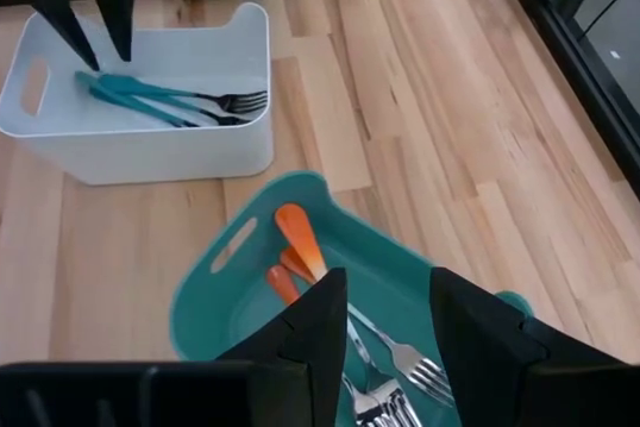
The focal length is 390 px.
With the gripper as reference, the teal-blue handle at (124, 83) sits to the left.
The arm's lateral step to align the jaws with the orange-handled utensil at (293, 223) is 0.058 m left.
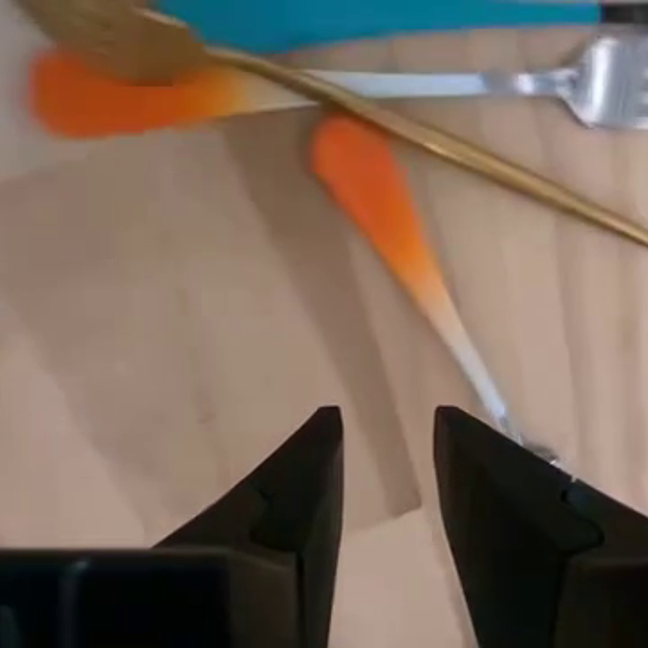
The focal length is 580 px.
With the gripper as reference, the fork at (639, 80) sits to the right.
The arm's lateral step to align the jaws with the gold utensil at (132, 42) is 0.060 m left.
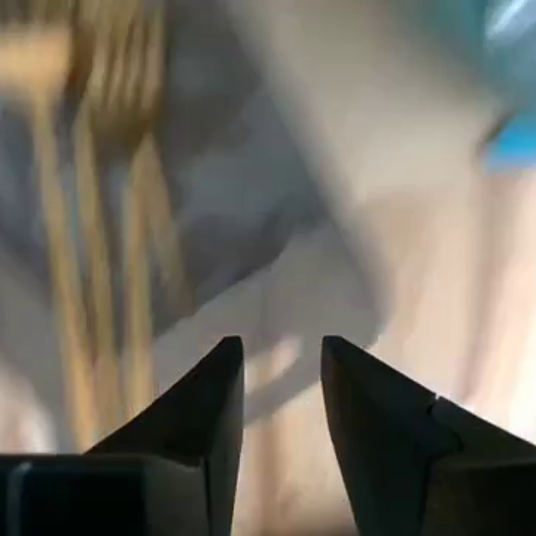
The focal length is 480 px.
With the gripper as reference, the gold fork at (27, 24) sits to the left.
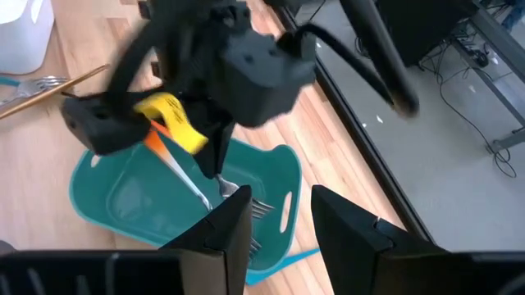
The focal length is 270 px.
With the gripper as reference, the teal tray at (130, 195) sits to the left.
